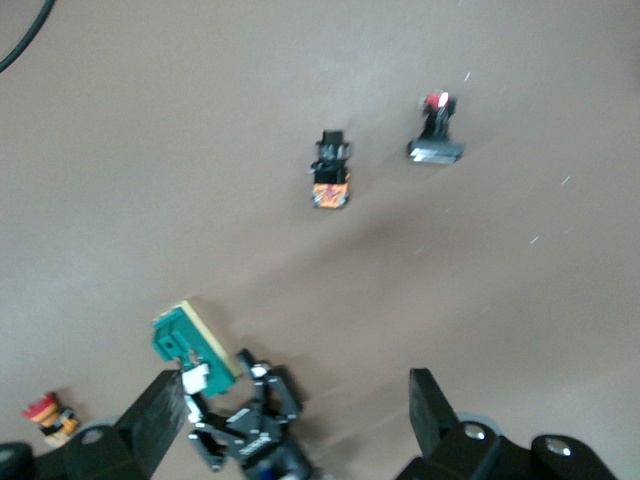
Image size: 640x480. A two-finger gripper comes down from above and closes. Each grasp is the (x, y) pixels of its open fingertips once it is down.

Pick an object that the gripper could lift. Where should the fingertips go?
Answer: [[430, 171], [442, 83]]

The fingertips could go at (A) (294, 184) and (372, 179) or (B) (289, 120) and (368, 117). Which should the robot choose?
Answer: A

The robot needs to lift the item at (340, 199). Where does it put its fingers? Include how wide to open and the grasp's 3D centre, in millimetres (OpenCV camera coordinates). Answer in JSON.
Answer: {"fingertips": [[304, 170], [359, 166]], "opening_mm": 58, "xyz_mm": [10, -77, 406]}

